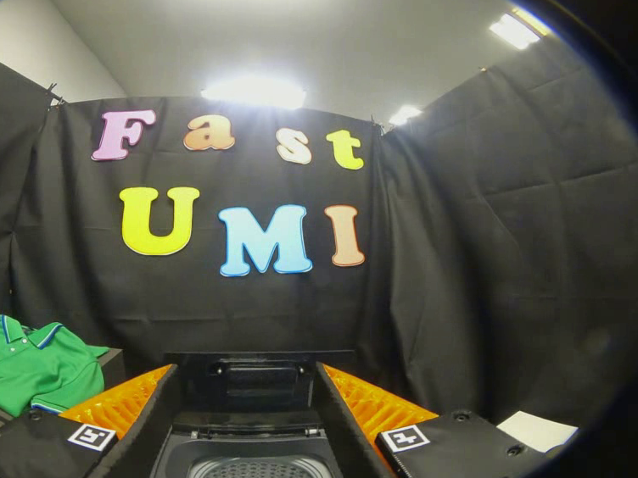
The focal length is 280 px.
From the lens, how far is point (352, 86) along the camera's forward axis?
2.497m

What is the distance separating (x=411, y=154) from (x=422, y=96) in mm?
2064

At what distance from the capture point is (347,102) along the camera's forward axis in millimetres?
2806

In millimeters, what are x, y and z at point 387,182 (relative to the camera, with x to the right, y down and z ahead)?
(338, -310, 1298)

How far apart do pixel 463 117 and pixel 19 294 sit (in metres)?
1.921

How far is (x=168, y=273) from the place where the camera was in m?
0.912

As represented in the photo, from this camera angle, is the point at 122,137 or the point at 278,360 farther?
the point at 122,137

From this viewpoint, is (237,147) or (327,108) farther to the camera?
(327,108)

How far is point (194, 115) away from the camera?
3.649 feet

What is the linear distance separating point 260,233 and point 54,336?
0.839 m

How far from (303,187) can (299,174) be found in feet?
0.253

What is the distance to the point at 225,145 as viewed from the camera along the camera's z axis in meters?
1.126

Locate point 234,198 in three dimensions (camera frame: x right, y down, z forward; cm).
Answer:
(-33.1, -18.9, 106.7)

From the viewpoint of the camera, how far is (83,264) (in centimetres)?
76.2

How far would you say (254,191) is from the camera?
3.600 ft

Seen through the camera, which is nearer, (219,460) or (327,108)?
(219,460)

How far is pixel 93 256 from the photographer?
0.784 metres
